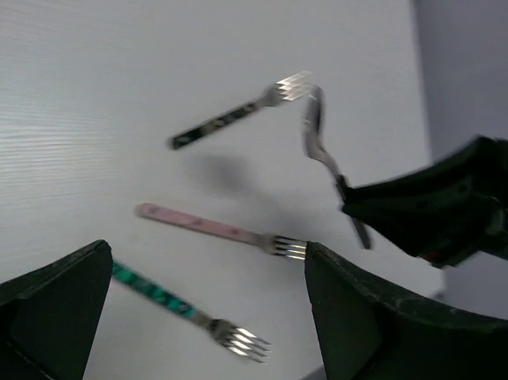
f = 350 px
1. Please say if the teal-handled fork @ [230, 335] is on the left or right of the tool. Use a full sentence.
The side of the gripper that the teal-handled fork @ [230, 335] is on is the right.
2. Check whether the dark-handled fork @ [291, 87] lies right of the TCP. Answer yes or no.
yes
3. how far forward must the claw go to be level with the dark-handled fork @ [291, 87]
Roughly is fine. Use a full sentence.
In the gripper's forward direction, the gap from the tips to the dark-handled fork @ [291, 87] measures 13 inches.
4. fingertips to the teal-handled fork @ [230, 335], forward component along the tool axis only? Roughly is fine. Use a full sentence.
For the fingertips to be even with the teal-handled fork @ [230, 335], the arm must advance 2 inches.
